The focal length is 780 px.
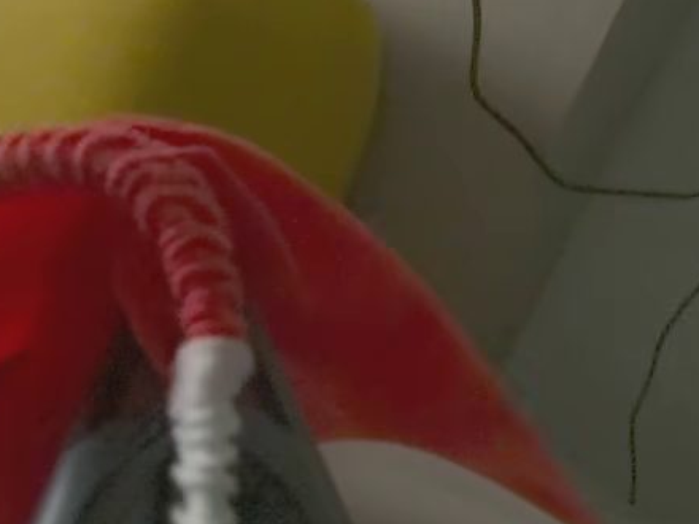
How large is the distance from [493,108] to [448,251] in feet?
0.437

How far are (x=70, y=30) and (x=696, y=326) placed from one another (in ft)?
2.138

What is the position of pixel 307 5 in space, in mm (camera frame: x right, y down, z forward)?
(-32, -202, 601)

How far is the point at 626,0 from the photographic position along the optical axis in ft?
2.155

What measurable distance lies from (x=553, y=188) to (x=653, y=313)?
21.0 cm

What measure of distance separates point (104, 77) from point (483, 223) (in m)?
0.362

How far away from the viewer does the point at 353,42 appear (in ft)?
2.139

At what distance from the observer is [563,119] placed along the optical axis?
68.4 centimetres

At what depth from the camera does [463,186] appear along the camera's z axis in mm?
725

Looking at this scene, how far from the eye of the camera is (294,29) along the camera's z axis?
59.2 centimetres

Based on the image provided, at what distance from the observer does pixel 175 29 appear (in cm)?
51.8

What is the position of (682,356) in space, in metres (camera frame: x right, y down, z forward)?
(0.317, 0.089, 0.851)

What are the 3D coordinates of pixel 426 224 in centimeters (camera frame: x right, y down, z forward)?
(6.7, -3.6, 74.2)

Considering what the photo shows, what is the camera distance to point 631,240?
853 mm

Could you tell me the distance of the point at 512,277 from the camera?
2.479ft

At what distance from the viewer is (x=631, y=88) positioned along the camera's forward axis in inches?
30.38
